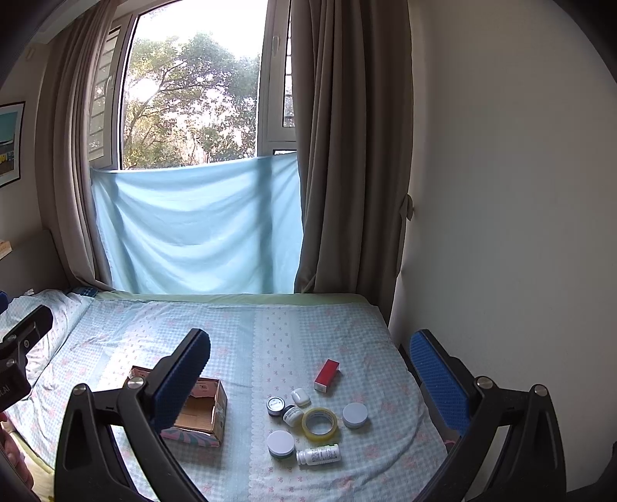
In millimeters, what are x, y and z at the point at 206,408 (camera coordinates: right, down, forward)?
(-309, 435, 565)

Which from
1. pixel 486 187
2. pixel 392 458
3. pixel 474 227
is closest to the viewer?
pixel 392 458

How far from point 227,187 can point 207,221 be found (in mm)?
210

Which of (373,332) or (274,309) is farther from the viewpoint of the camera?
(274,309)

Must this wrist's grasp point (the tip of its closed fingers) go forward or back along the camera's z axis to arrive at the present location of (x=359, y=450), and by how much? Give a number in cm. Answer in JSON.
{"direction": "forward", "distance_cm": 34.0}

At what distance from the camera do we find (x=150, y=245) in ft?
3.800

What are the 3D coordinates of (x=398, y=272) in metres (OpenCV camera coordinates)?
(0.428, 0.041, 1.080)

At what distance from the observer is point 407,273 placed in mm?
1023

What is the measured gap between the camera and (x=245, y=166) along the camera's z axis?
3.477ft

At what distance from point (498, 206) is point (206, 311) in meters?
1.152

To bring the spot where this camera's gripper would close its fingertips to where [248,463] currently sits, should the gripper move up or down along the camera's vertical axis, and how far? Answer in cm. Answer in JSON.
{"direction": "down", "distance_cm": 47.5}

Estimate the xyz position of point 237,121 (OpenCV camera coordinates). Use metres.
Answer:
(-0.364, -0.721, 1.006)

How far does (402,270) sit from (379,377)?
1.829 feet

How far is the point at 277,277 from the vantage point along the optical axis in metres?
1.341

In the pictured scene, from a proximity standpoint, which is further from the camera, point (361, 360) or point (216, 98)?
point (216, 98)

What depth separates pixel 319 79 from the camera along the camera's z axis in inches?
28.50

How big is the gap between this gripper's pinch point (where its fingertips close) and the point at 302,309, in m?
0.901

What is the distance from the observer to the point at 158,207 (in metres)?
1.073

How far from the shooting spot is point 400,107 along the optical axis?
78.3 centimetres

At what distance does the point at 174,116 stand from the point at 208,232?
2.264 feet

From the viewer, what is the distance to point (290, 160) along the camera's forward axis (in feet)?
3.524

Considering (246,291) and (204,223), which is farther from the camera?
(246,291)

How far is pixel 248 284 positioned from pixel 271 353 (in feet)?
2.029

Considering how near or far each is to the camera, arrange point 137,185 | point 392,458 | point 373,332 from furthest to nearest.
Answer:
point 137,185, point 373,332, point 392,458

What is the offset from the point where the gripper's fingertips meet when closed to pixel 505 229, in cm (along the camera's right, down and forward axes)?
(53.0, -13.0, 34.0)

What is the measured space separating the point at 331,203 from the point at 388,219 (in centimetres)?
27.5

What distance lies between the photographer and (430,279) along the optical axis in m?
0.847
